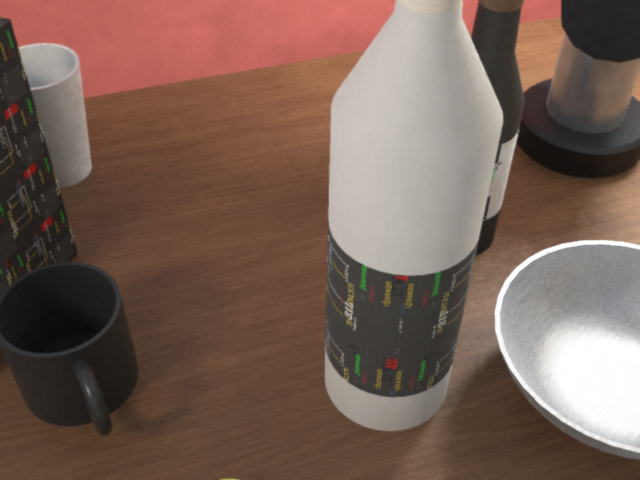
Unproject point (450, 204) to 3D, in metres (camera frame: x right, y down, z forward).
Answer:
(0.066, -0.018, 0.403)

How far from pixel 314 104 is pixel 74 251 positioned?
0.292 m

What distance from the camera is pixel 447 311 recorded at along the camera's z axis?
1.540ft

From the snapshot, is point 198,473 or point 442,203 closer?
point 442,203

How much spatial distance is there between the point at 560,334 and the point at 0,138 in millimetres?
420

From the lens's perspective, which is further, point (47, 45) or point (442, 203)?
point (47, 45)

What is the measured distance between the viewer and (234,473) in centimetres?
52.0

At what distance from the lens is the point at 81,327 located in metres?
0.592

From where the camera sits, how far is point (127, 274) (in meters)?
0.644

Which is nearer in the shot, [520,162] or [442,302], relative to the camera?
[442,302]

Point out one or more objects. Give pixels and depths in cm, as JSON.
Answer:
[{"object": "cup", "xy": [59, 108], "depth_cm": 65.8}]

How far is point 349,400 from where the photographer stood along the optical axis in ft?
1.759

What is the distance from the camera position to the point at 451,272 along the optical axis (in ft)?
1.456

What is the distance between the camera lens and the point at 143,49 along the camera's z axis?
1064 millimetres

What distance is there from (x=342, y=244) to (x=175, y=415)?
0.194 meters

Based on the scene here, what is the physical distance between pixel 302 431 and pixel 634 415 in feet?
0.748

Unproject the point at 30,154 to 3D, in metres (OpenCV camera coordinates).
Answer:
(-0.205, -0.060, 0.567)

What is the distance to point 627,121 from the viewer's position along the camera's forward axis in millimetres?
740
